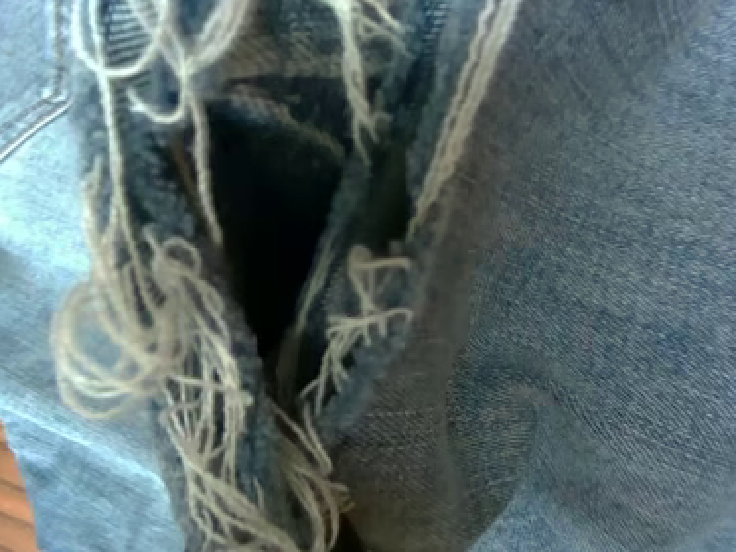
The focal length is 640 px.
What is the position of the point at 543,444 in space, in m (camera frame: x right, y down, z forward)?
(0.048, 0.047, 0.188)

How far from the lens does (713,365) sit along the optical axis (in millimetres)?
176

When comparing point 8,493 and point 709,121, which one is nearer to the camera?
point 709,121

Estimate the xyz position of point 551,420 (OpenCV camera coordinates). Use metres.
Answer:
(0.050, 0.041, 0.187)

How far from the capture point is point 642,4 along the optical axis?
0.173 m

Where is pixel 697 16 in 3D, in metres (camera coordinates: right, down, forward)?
(0.081, -0.064, 0.173)

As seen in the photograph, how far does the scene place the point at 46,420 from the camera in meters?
0.208

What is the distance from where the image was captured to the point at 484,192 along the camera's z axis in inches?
7.20

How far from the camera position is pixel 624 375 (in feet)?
0.594

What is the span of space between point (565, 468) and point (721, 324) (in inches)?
2.15

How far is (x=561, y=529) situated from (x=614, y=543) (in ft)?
0.044

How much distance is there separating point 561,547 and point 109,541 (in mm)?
144

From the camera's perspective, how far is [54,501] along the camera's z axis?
0.208 metres

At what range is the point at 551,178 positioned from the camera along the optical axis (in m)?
0.182

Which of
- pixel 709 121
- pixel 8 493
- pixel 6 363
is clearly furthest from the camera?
pixel 8 493

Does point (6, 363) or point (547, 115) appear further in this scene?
point (6, 363)

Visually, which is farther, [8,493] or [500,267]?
[8,493]

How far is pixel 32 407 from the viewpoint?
20.7 centimetres

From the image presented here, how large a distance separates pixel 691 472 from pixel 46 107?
0.221 m

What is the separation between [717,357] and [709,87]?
0.223 ft

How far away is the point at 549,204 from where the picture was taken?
183 millimetres

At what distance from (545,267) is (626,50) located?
5.9 cm

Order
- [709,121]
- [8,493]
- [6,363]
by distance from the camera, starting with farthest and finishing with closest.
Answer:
[8,493] → [6,363] → [709,121]
